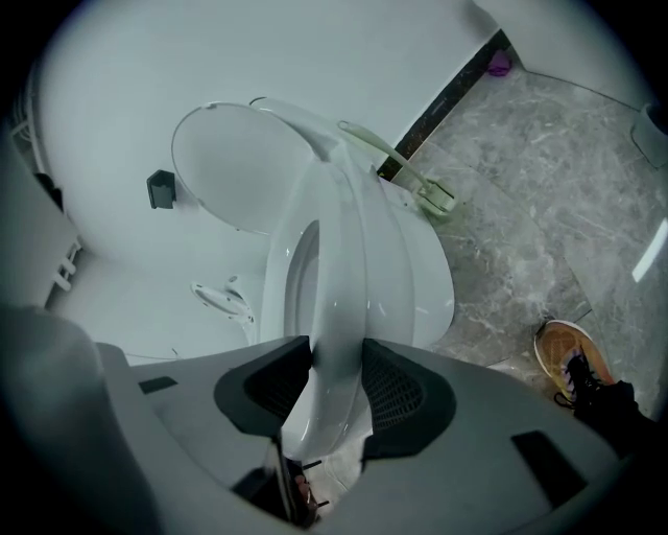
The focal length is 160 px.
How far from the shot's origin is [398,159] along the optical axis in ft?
0.983

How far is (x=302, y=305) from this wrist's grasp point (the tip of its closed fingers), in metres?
0.269

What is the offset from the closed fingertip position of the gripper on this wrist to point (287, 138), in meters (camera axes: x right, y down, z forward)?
(-0.092, -0.309, 0.167)

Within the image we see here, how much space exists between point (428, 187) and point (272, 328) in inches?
20.83

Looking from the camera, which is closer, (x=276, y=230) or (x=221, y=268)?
(x=276, y=230)

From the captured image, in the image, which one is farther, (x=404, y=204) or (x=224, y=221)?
(x=404, y=204)

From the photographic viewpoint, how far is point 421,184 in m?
0.418

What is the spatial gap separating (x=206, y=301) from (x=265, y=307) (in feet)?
2.698

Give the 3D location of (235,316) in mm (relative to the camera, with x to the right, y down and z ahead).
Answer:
(-652, 357, 903)

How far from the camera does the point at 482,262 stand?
0.318 m

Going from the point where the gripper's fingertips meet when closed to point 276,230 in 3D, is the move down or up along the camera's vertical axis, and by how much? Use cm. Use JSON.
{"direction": "up", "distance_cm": 14.0}

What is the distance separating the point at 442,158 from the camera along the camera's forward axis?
464 millimetres

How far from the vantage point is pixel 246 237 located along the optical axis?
0.895m

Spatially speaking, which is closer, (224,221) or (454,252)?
(454,252)

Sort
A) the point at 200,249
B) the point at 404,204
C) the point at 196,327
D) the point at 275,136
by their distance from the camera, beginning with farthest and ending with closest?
the point at 196,327 → the point at 200,249 → the point at 404,204 → the point at 275,136

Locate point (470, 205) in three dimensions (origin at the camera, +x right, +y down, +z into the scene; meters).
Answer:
(0.395, -0.164, 0.365)

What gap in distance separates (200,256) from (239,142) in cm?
105.2

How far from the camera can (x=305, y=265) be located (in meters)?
0.397

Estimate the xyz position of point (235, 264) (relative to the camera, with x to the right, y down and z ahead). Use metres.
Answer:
(-0.754, 0.026, 1.078)

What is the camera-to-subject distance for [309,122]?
27.0 cm

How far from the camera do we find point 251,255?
1.022 m

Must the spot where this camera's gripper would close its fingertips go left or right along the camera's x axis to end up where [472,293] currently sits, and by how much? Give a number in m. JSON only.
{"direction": "right", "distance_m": 0.357}

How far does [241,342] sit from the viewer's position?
121.8 cm

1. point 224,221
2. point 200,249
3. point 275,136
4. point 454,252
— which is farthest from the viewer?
point 200,249

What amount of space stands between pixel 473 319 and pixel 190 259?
160.1cm

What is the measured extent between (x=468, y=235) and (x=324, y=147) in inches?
17.21

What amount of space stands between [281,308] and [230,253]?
0.907 meters
